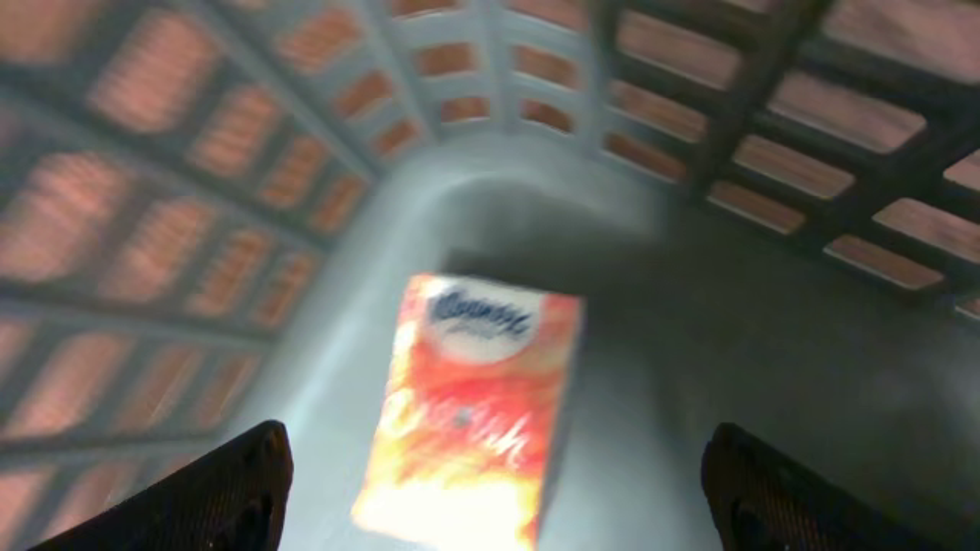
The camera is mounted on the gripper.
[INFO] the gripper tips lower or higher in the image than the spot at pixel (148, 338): Lower.
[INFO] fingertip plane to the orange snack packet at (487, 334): 5 cm.
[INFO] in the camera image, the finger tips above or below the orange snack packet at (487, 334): Below.
